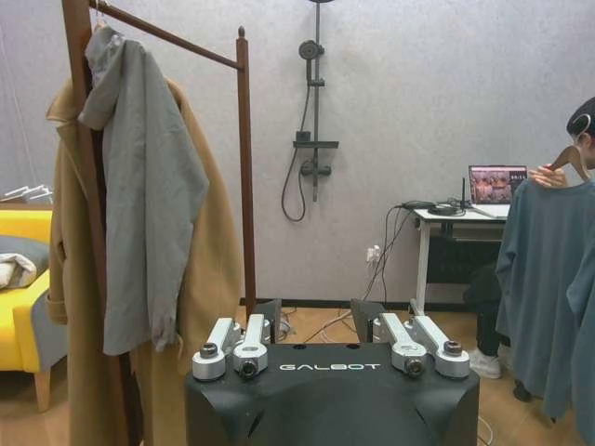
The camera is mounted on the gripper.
<question>Say which is more distant from the camera: point (463, 236) or point (304, 164).</question>
<answer>point (304, 164)</answer>
<question>More than 290cm between the camera and point (413, 229)?</question>
<answer>no</answer>
<question>If I drew a straight line from point (587, 55) to point (463, 236), how long would it be, in cm?</question>
<answer>121cm</answer>
<question>Check whether point (151, 115) lies at a greater depth than point (514, 330).</question>
<answer>no</answer>
<question>How far off is point (587, 55) from whoever took this picture, in cm?</question>
<answer>171cm</answer>
